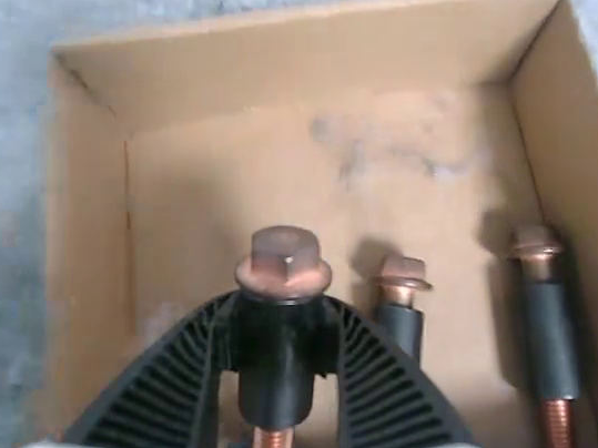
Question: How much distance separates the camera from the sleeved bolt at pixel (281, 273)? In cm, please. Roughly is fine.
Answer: Its depth is about 11 centimetres.

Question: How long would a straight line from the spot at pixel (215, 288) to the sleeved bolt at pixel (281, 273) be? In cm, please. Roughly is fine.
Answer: 8 centimetres

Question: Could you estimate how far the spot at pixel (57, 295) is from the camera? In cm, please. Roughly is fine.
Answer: Its depth is about 14 centimetres.

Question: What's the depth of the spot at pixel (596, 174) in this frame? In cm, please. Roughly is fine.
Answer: The spot at pixel (596, 174) sits about 15 centimetres away.

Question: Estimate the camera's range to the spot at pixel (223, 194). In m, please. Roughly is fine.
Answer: 0.19 metres.

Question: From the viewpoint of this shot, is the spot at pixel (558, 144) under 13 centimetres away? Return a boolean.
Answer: false

